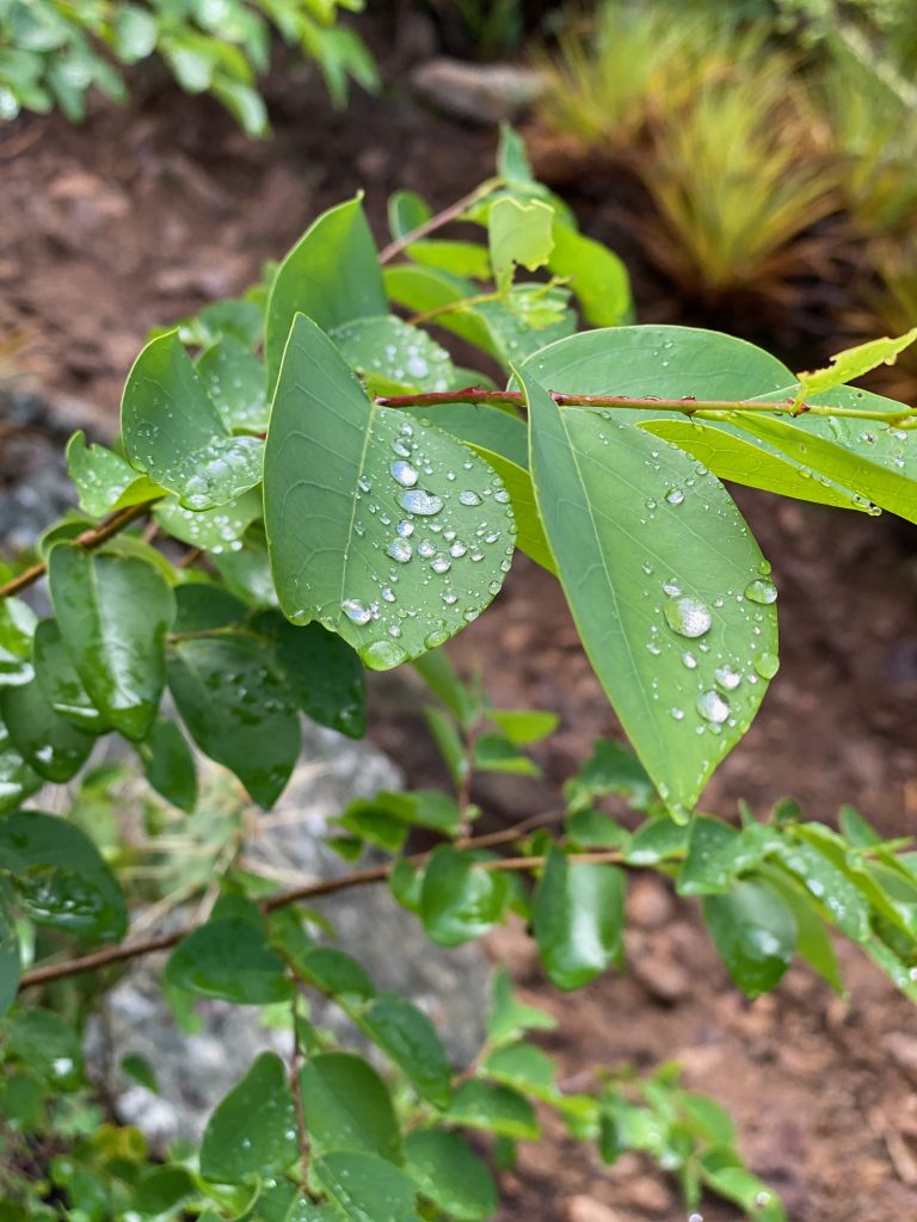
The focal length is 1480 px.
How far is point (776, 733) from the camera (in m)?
0.920
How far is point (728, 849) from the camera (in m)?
0.323
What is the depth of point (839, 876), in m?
0.316
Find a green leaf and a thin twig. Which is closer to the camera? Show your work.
Green leaf: at (683, 590), depth ≈ 22.2 cm
Thin twig: at (265, 906), depth ≈ 38.1 cm
Comparison: 22.2 < 38.1
Closer to the camera: green leaf
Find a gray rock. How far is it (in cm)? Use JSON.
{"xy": [355, 930], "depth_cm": 67.4}
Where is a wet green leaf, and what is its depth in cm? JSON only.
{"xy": [252, 1125], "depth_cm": 30.5}
